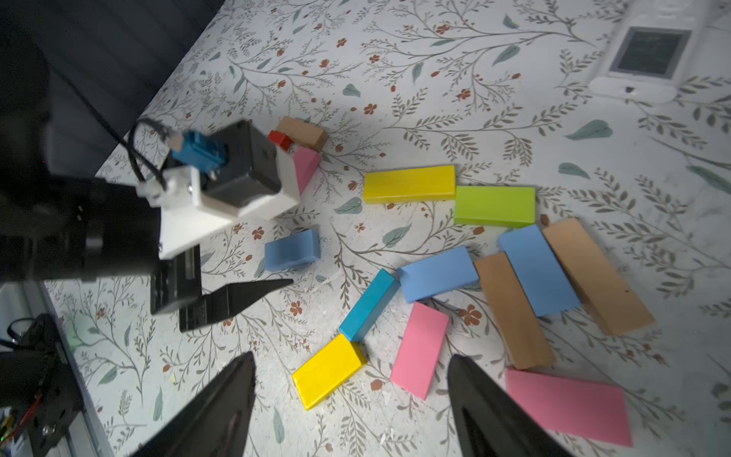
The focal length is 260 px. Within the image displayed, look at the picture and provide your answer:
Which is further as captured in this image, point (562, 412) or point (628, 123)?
point (628, 123)

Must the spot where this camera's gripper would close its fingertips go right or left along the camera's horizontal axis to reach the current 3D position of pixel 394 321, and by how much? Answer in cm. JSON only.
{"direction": "right", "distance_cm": 3.5}

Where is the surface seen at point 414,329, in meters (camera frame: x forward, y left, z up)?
(0.205, -0.048, -0.078)

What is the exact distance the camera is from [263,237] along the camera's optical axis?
310 mm

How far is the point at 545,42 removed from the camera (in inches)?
10.59

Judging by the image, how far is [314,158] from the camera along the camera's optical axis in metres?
0.308

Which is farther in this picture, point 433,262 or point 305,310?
point 305,310

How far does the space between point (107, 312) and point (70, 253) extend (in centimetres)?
32.7

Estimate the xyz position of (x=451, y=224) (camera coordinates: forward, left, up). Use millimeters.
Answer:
(238, -90, 0)

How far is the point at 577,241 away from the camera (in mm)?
189

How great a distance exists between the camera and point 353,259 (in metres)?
0.260

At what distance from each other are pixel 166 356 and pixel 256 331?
12.5 cm

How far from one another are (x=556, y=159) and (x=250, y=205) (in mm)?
257

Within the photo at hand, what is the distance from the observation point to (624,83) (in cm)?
21.6

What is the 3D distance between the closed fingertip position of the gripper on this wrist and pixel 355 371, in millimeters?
135

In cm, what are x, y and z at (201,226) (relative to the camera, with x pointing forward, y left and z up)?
(16.5, 9.9, -0.2)

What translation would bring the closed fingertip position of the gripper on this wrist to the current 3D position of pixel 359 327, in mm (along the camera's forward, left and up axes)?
(112, -4, -27)

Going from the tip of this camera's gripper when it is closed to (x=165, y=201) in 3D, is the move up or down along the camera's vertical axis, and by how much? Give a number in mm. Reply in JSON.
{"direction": "up", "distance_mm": 64}

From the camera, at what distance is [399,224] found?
0.256 m

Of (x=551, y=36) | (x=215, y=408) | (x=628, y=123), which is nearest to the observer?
(x=215, y=408)

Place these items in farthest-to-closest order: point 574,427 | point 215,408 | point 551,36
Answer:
point 551,36 → point 574,427 → point 215,408

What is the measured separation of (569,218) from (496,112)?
123 millimetres

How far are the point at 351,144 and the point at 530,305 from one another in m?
0.234

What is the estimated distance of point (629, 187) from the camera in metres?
0.200

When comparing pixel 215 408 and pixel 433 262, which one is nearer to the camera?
pixel 215 408

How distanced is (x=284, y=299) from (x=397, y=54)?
32.0 cm

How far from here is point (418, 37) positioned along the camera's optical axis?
0.336m
